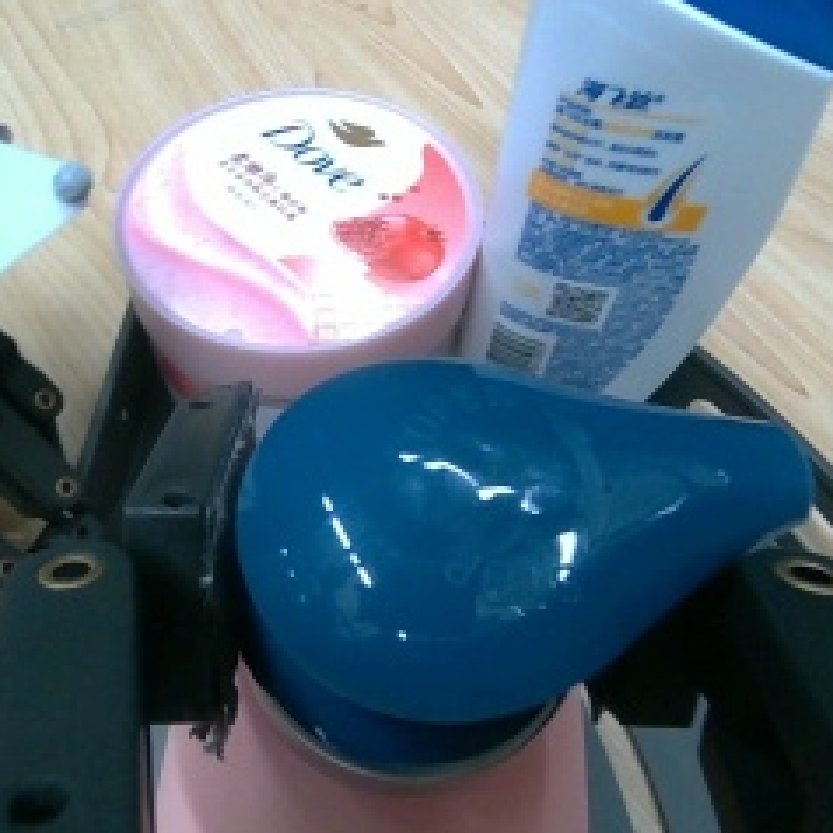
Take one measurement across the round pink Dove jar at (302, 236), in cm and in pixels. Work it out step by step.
True span ~ 9.3 cm
Opposite edges: (132, 289), (473, 185)
Span in the image = sqrt((473 - 132)**2 + (289 - 185)**2) = 357 px
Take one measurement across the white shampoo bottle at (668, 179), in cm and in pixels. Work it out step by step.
True span ~ 5.6 cm
Opposite edges: (501, 144), (782, 204)
Span in the image = sqrt((782 - 501)**2 + (204 - 144)**2) = 287 px
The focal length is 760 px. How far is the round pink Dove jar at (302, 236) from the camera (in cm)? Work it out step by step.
Distance from the camera = focal length * true span / span in the image = 760 * 9.3 / 357 = 19.8 cm
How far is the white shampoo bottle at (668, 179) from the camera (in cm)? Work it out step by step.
Distance from the camera = focal length * true span / span in the image = 760 * 5.6 / 287 = 14.8 cm
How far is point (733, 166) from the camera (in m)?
0.14
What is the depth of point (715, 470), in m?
0.07
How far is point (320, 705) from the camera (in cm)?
7.5
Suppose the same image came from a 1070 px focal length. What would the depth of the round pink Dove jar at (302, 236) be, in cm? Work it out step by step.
Distance from the camera = focal length * true span / span in the image = 1070 * 9.3 / 357 = 27.9 cm
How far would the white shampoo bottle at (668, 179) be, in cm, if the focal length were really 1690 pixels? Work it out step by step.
Distance from the camera = focal length * true span / span in the image = 1690 * 5.6 / 287 = 33.0 cm
